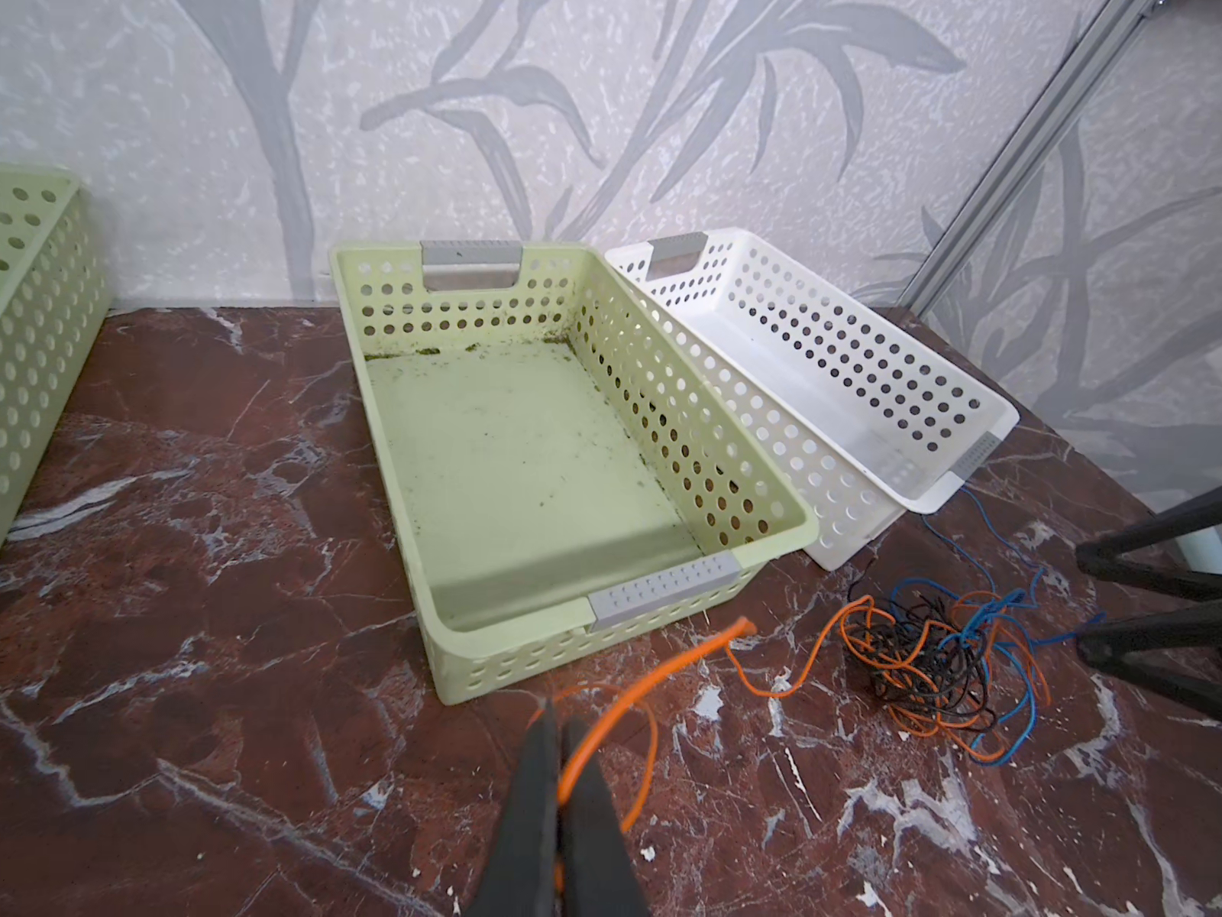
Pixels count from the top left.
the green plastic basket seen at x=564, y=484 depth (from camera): 36.3cm.
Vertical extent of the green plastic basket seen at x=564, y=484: 8.5cm.
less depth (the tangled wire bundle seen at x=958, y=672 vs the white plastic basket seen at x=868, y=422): The tangled wire bundle.
